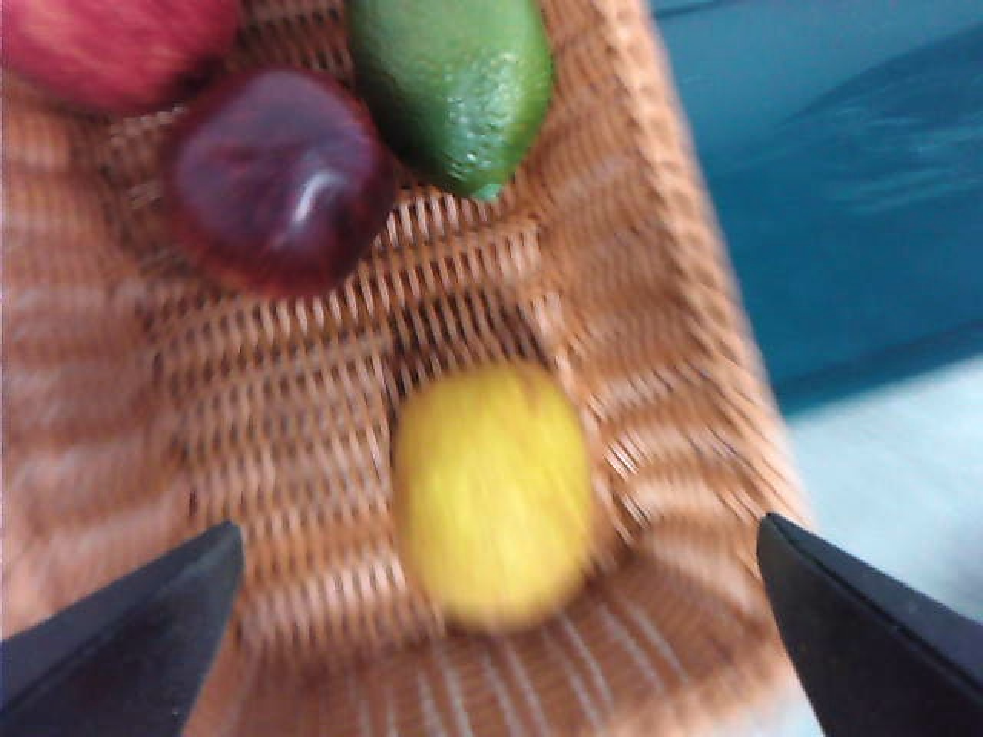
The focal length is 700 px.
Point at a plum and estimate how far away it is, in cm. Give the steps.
Location: (277, 175)
Edge pixels: (199, 267), (355, 100)
Span in pixels = √((355 - 199)² + (267 - 100)²) = 229 px
Physical span ≈ 5.8 cm
Distance = focal length × physical span / span in pixels = 700 × 5.8 / 229 = 17.7 cm
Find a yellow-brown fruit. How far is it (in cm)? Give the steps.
Location: (495, 495)
Edge pixels: (392, 509), (593, 483)
Span in pixels = √((593 - 392)² + (509 - 483)²) = 203 px
Physical span ≈ 5.5 cm
Distance = focal length × physical span / span in pixels = 700 × 5.5 / 203 = 19.0 cm
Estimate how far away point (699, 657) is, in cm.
18.4
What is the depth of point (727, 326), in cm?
18.0
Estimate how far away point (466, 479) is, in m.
0.175
